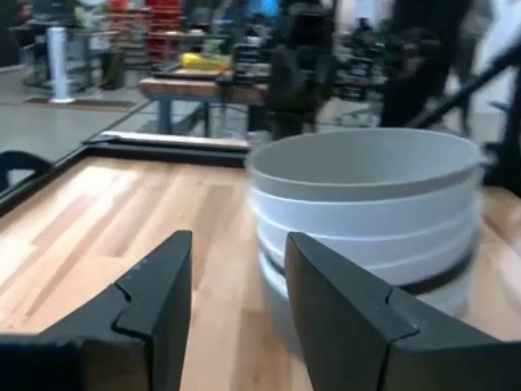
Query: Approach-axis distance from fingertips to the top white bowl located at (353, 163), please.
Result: about 10.3 inches
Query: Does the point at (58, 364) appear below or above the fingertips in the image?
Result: below
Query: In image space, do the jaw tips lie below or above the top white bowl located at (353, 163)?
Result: below
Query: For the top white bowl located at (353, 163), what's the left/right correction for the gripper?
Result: 4.6 inches right
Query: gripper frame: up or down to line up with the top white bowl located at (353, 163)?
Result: down
